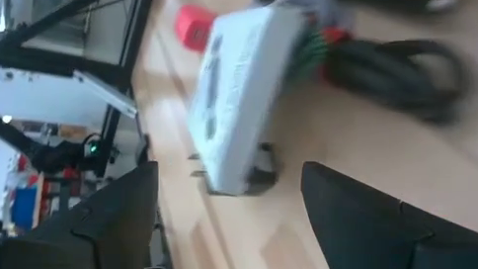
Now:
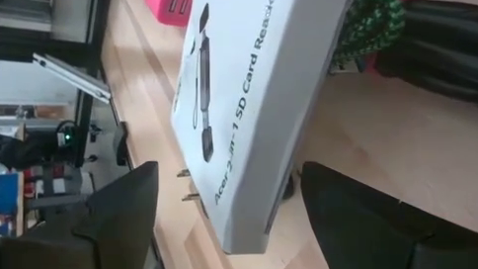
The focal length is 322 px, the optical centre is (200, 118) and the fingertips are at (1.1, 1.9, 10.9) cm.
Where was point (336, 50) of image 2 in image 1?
[291, 67]
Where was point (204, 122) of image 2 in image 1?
[209, 115]
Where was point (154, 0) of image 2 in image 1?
[181, 32]
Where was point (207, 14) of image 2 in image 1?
[219, 40]
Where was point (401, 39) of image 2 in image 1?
[331, 61]
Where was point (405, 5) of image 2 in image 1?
[335, 38]
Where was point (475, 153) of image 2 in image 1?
[387, 140]
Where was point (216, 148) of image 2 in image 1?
[216, 128]
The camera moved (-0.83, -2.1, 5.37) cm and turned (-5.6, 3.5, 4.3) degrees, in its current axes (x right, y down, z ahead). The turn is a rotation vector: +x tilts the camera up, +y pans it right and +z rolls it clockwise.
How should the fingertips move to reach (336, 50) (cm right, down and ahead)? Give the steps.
In image 1: (291, 67)
Lens distortion: small
Corrected for the turn = (291, 67) rotated by (5.6, -3.5, -4.3) degrees = (267, 29)
Shift in x = 267 − 336 = -69 px
Pixels from centre = 267 − 200 = 67 px
Depth = (focal length × move right − pixels from centre × move ahead) / shift = (322 × (-0.83) − 67 × 5.37) / (-69) = (-267.26 − 359.79) / (-69) = -627.05 / (-69) = 9.1 cm
Right of the camera = (x − centre x) × depth / focal length = (336 − 200) × 9.1 / 322 = 3.8 cm
Down from the camera = (y − centre y) × depth / focal length = (50 − 118) × 9.1 / 322 = -1.9 cm
Offset = (right, down, depth) − fingertips = (3.8, -1.9, 9.1) − (1.1, 1.9, 10.9) = (2.7, -3.8, -1.8) cm
If I closed now, would that point be between the fingertips? no
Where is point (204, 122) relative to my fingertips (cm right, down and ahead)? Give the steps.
In image 1: (209, 115)
Lens distortion: small
Corrected for the turn = (209, 115) rotated by (5.6, -3.5, -4.3) degrees = (188, 83)
Shift in y = 83 − 122 = -39 px
Pixels from centre = 83 − 118 = -35 px
Depth = (focal length × move down − pixels from centre × move ahead) / shift = (322 × (-2.1) − (-35) × 5.37) / (-39) = (-676.2 − (-187.95)) / (-39) = -488.25 / (-39) = 12.5 cm
Right of the camera = (x − centre x) × depth / focal length = (204 − 200) × 12.5 / 322 = 0.2 cm
Down from the camera = (y − centre y) × depth / focal length = (122 − 118) × 12.5 / 322 = 0.2 cm
Offset = (right, down, depth) − fingertips = (0.2, 0.2, 12.5) − (1.1, 1.9, 10.9) = (-0.9, -1.7, 1.6) cm
If I closed now, would that point be between the fingertips? no
